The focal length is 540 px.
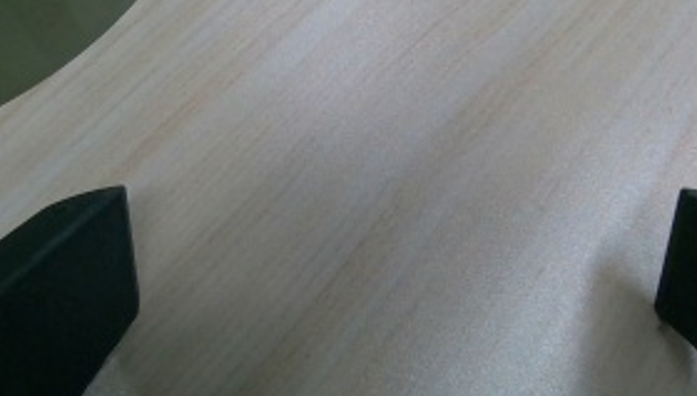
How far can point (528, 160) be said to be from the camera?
0.366 ft

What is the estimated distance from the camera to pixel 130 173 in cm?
11.0

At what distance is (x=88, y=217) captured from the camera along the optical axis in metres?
0.07

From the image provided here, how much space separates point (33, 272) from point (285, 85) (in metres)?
0.07

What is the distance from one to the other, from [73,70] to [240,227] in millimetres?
55

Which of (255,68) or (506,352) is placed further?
(255,68)

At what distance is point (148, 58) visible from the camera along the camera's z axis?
4.77 inches

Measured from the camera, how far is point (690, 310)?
0.08 metres

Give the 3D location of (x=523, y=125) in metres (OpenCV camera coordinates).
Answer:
(0.038, -0.016, 0.115)

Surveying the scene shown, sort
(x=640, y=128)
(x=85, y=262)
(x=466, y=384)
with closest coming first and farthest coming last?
(x=85, y=262) → (x=466, y=384) → (x=640, y=128)

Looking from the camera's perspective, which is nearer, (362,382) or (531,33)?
(362,382)

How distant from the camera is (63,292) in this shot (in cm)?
6.7

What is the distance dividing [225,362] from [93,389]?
23 mm

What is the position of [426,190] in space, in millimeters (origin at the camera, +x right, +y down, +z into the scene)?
(16, -2, 109)

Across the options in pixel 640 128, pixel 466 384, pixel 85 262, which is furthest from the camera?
pixel 640 128

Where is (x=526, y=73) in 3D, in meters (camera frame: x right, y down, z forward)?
(0.040, -0.028, 0.120)

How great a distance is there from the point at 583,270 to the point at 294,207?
56mm

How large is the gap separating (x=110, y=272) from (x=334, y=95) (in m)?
0.06

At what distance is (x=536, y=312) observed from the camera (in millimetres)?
99

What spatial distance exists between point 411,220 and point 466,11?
0.183 ft

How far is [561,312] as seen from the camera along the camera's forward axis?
99 millimetres

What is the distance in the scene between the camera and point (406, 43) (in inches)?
4.86

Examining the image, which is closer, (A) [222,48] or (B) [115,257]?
(B) [115,257]
